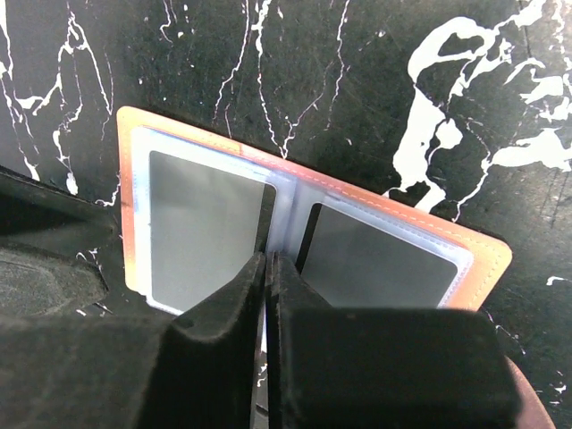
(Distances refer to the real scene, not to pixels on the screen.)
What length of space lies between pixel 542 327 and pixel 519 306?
0.42 inches

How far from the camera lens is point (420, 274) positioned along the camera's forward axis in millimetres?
120

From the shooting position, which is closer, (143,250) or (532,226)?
(532,226)

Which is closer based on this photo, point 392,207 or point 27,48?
point 392,207

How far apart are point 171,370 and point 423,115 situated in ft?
0.331

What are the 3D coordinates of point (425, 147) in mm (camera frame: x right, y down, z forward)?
(44, -22, 110)

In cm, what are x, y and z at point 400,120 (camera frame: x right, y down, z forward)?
(3.6, -3.1, 11.0)

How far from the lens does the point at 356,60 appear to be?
0.354 ft

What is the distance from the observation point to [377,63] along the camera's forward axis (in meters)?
0.106

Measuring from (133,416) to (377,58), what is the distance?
108 millimetres

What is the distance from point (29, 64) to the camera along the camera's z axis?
0.554ft

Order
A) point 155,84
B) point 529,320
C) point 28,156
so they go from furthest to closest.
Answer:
point 28,156
point 155,84
point 529,320

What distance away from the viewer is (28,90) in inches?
6.98

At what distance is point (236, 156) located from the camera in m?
0.137

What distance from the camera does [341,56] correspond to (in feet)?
0.358

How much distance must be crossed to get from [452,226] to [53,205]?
0.492 ft

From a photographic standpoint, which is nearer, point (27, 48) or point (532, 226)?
point (532, 226)

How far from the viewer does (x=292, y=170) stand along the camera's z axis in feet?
0.428

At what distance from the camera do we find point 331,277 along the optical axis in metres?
0.138

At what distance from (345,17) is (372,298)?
96mm

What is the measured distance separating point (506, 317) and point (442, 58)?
9.0cm

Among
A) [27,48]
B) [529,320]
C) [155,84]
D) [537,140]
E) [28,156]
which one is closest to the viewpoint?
[537,140]

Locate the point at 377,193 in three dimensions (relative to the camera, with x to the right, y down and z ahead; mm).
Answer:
(32, -9, 124)
